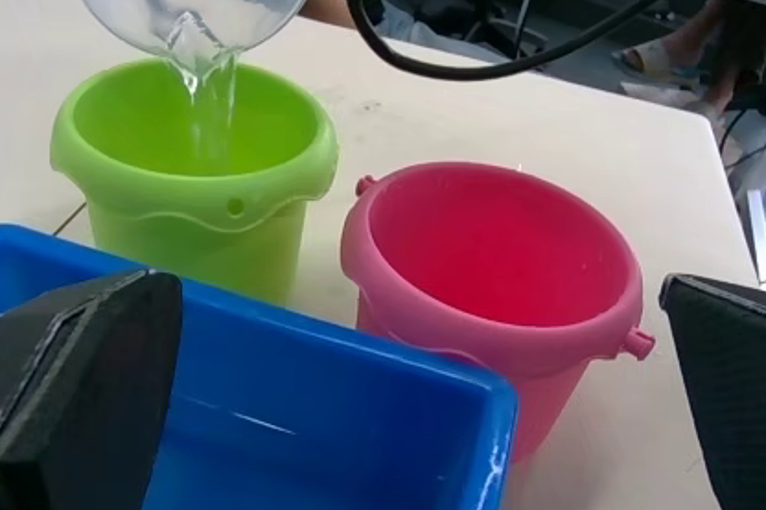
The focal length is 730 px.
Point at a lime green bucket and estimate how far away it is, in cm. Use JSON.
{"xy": [185, 208], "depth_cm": 25.2}
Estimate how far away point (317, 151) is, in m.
0.275
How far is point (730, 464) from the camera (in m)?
0.084
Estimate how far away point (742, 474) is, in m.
0.081
